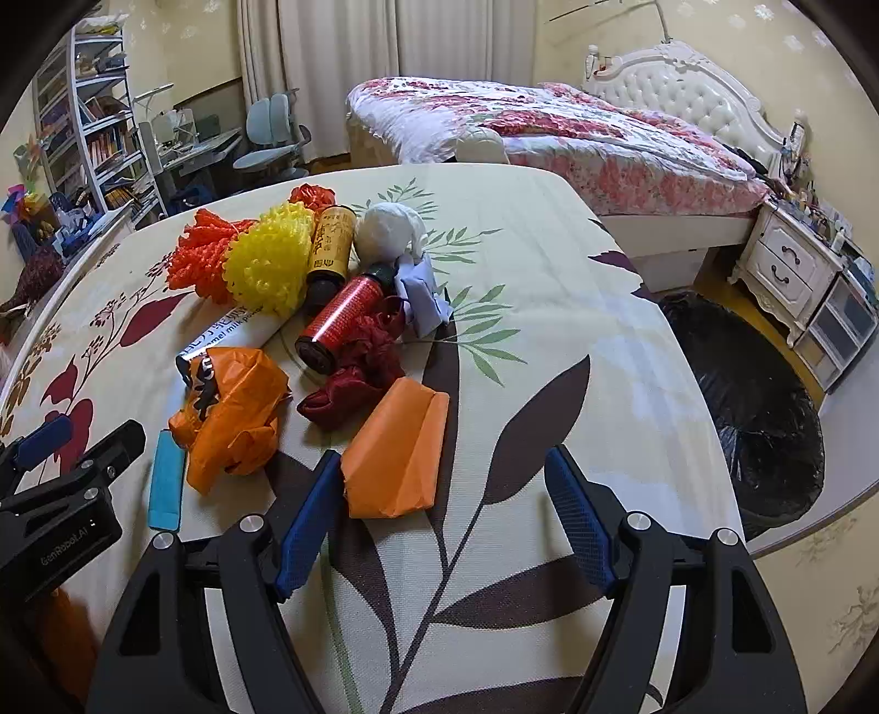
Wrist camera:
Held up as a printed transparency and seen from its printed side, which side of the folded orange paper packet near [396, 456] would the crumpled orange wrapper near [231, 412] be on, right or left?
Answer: Left
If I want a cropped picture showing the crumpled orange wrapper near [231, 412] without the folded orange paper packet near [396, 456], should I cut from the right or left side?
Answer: Right
